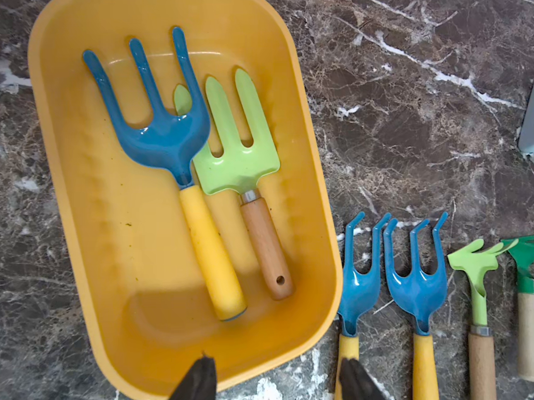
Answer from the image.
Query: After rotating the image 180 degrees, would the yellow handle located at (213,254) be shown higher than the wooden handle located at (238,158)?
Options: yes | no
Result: yes
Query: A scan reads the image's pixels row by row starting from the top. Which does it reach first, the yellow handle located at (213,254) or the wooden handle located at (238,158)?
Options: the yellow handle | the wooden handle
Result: the wooden handle
